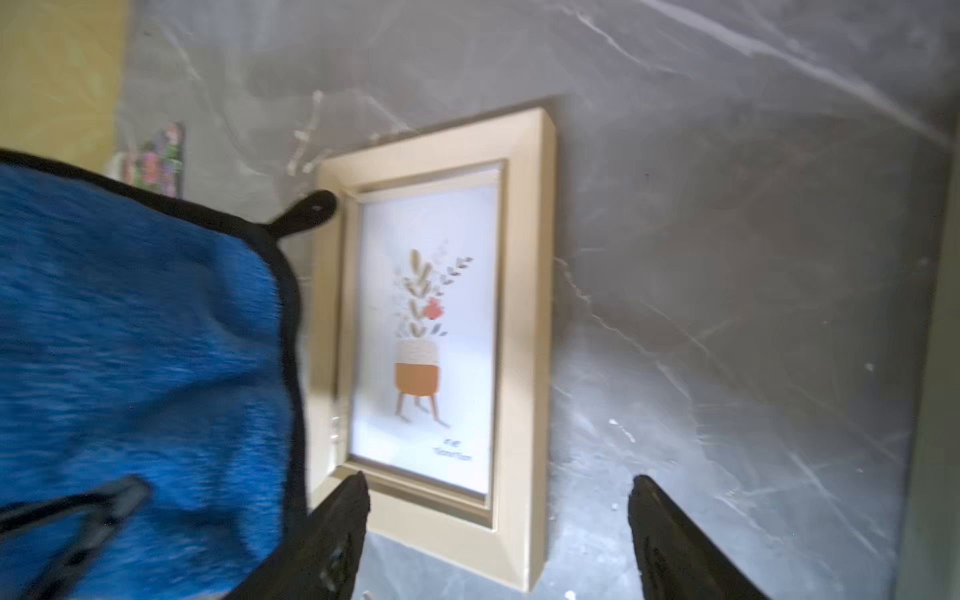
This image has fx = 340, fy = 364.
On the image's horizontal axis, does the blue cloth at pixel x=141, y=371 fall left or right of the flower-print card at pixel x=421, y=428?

Left.

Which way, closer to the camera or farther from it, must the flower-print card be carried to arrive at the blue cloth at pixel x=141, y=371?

Closer.

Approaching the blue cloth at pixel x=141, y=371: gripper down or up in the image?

Up.

